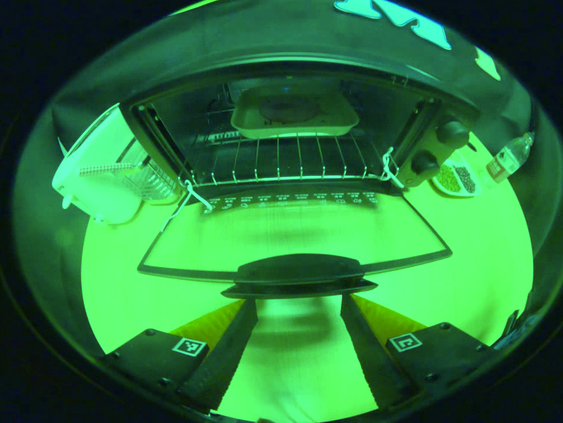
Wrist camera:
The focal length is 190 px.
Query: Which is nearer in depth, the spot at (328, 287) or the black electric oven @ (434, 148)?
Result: The spot at (328, 287)
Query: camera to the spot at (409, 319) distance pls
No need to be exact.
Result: 77 mm
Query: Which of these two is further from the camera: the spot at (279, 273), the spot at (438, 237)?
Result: The spot at (438, 237)
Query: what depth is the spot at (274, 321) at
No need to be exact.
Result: 163 mm
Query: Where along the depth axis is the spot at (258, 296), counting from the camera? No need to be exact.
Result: 108 mm
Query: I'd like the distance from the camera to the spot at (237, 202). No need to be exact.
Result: 234 mm
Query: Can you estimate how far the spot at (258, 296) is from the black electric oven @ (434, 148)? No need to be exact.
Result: 229 mm
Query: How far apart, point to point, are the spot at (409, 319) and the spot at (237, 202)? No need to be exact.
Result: 224 mm
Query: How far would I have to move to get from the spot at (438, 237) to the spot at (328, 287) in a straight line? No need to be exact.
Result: 197 mm
